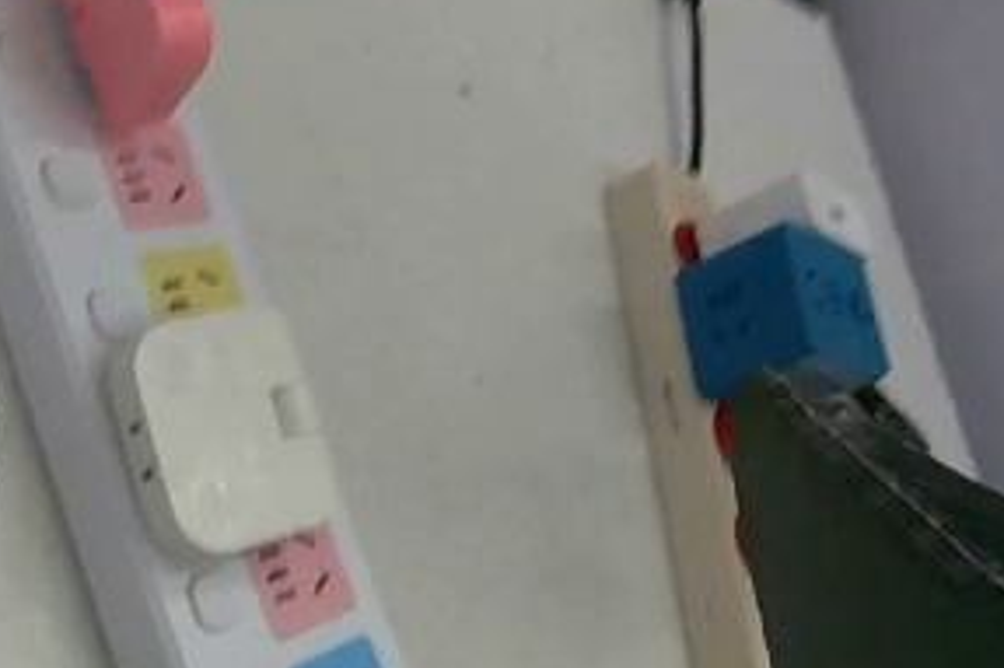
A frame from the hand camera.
If this photo were cropped to just its right half, would most of the white power strip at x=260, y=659 survive the crop?
A: no B: yes
A
Is the white power strip lost if only the right half of the frame is kept?
A: yes B: no
A
